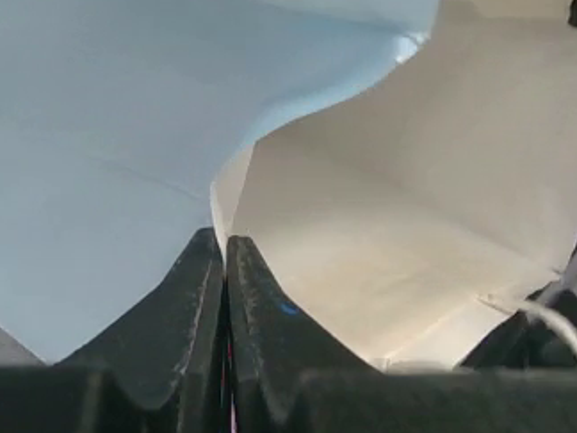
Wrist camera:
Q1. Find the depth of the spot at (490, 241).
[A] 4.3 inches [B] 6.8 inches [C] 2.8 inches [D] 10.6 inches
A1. [D] 10.6 inches

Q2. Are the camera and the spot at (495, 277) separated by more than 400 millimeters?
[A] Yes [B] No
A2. [B] No

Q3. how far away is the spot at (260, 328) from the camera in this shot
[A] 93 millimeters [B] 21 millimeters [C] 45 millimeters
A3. [A] 93 millimeters

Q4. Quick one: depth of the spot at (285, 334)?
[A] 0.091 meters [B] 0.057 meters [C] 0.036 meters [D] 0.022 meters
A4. [A] 0.091 meters

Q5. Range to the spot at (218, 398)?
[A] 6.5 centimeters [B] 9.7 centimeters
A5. [B] 9.7 centimeters

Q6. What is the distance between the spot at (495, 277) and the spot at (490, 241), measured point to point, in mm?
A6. 13 millimeters

